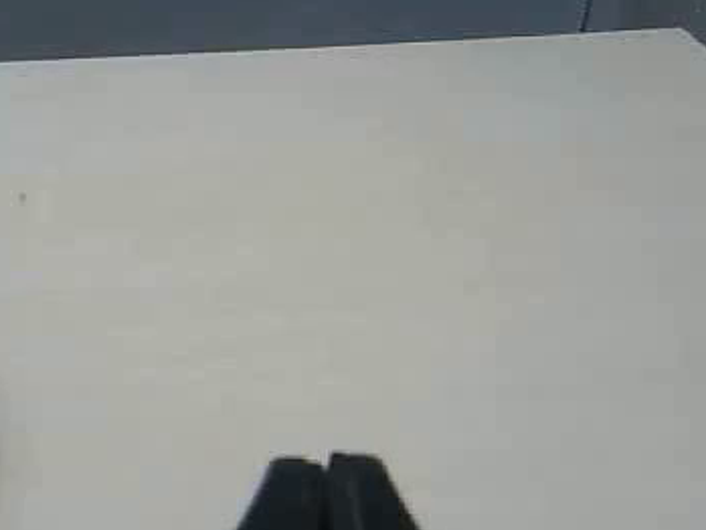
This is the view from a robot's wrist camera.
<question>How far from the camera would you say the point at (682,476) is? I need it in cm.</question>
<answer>Roughly 37 cm.</answer>
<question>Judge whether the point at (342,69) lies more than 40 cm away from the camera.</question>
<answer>Yes.</answer>
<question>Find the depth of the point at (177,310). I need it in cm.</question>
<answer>Roughly 44 cm.</answer>
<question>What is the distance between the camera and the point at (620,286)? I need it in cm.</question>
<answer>Roughly 46 cm.</answer>
